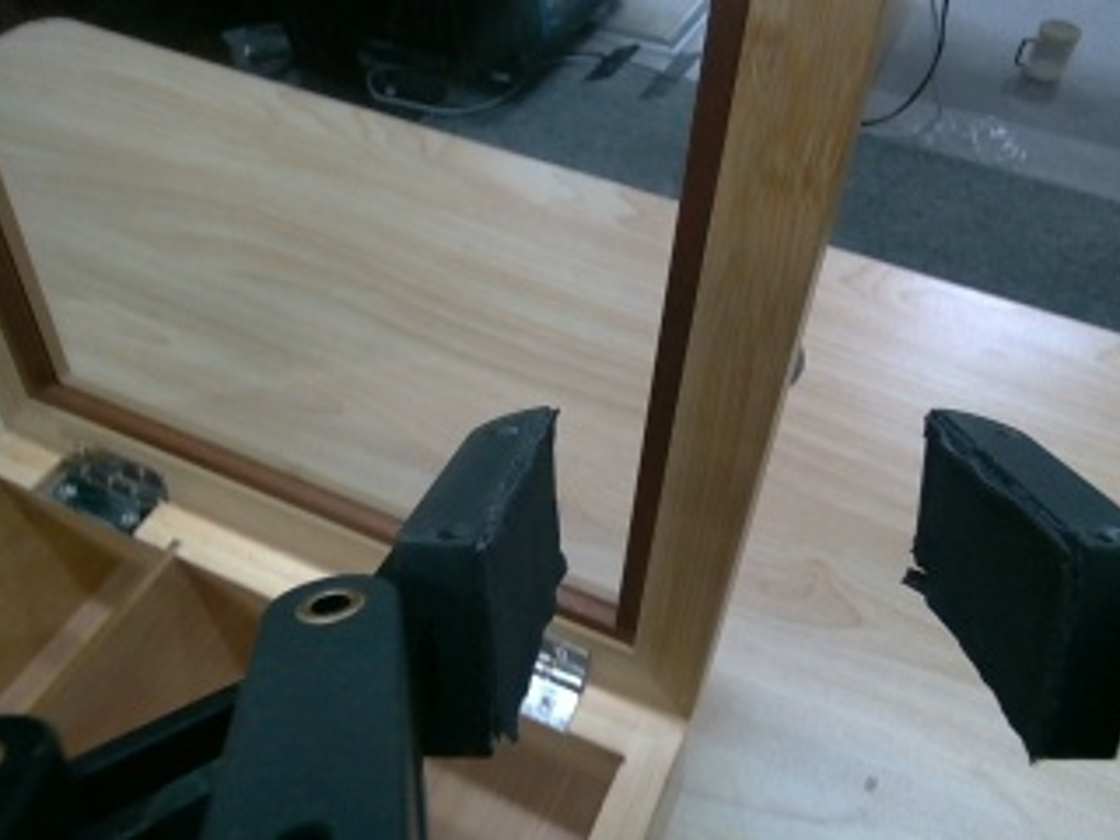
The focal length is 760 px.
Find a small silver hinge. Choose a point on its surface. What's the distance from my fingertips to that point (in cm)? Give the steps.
Where the fingertips would meet: pixel (737, 464), depth ≈ 11.2 cm
Small silver hinge: pixel (558, 684), depth ≈ 19.0 cm
Forward = object depth - fingertip depth = 19.0 - 11.2 = 7.8 cm
Right of the fingertips ≈ -3.8 cm
Down from the fingertips ≈ 6.0 cm
Distance = √(forward² + right² + down²) = √(7.8² + (-3.8)² + 6.0²) = 10.5 cm
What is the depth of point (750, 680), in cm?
26.2
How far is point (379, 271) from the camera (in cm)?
37.6
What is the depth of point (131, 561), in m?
0.25
